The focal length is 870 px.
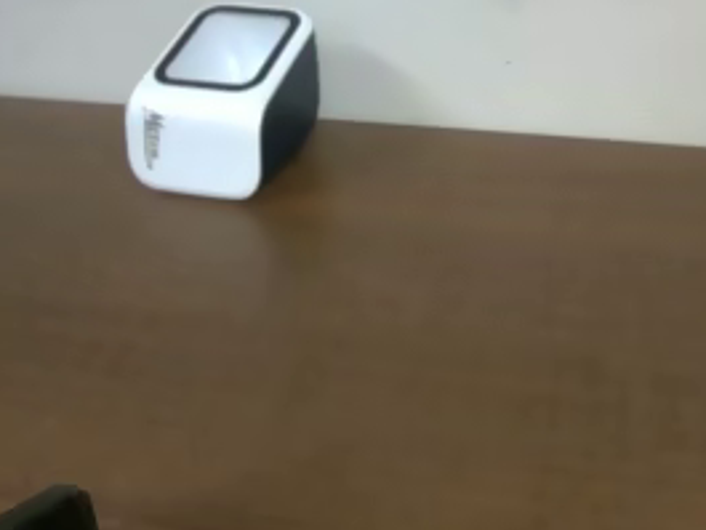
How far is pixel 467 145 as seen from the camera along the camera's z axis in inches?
24.02

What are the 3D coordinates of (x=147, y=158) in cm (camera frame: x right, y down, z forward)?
(-12.3, -6.7, 56.2)

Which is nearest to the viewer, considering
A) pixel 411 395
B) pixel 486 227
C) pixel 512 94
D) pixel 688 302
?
pixel 411 395

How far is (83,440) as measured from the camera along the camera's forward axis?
1.246 feet

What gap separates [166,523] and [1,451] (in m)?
0.085

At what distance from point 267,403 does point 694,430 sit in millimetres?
182

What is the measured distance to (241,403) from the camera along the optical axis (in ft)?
1.280

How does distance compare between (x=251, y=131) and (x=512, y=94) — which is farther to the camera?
(x=512, y=94)

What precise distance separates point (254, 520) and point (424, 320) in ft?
0.453

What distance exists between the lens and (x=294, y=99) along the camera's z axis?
0.582m

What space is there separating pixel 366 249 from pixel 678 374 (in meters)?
0.191

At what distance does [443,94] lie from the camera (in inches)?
24.71

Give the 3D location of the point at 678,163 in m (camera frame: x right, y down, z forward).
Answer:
(0.223, -0.070, 0.565)

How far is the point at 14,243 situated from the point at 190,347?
159 millimetres

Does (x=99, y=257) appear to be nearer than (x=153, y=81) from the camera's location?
Yes

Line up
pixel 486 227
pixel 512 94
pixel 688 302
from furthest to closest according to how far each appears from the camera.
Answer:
pixel 512 94 > pixel 486 227 > pixel 688 302

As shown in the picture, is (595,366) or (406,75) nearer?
(595,366)

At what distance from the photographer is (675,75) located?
0.568 m

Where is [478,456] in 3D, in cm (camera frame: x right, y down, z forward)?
(5.1, 7.6, 34.7)

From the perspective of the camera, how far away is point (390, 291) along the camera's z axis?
0.458 metres

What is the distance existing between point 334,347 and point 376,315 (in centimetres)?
3.1

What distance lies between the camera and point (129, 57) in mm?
689

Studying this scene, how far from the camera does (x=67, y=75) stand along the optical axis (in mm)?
714
